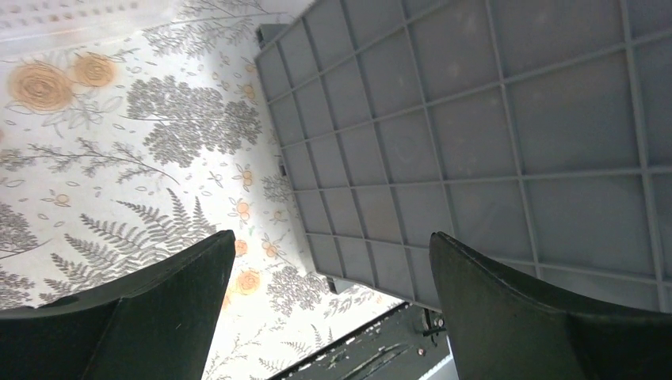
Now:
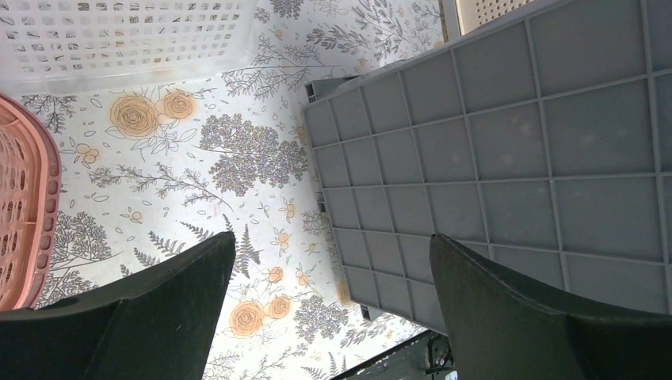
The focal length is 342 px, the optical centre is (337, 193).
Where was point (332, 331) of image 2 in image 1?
[312, 302]
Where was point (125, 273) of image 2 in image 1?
[59, 262]
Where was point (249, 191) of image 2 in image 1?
[195, 161]
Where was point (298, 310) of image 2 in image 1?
[270, 284]
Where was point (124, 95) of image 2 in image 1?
[22, 64]
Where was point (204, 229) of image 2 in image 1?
[146, 207]
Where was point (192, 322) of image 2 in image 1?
on the gripper
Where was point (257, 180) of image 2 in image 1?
[204, 147]
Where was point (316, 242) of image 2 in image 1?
[282, 209]
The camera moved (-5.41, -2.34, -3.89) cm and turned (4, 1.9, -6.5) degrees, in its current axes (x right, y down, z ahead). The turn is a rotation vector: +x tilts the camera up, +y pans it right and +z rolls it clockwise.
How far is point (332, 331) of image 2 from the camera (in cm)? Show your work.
In image 1: (312, 302)
Lens distortion: small
With the camera's turn undone = (312, 302) rotated by (-4, -1.9, 6.5) degrees = (286, 325)
Parallax in x = 286 - 332 = -46 px
Pixels from centre = 286 - 337 = -51 px
Depth = (focal length * move right - pixels from centre * move ahead) / parallax = (342 * (-5.41) - (-51) * (-3.89)) / (-46) = (-1850.22 - 198.39) / (-46) = -2048.61 / (-46) = 44.5 cm
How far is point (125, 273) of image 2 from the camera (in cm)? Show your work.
In image 1: (59, 262)
Lens distortion: small
With the camera's turn undone = (59, 262) rotated by (-4, -1.9, 6.5) degrees = (28, 255)
Parallax in x = 28 - 125 = -97 px
Pixels from centre = 28 - 337 = -309 px
Depth = (focal length * move right - pixels from centre * move ahead) / parallax = (342 * (-5.41) - (-309) * (-3.89)) / (-97) = (-1850.22 - 1202.01) / (-97) = -3052.23 / (-97) = 31.5 cm
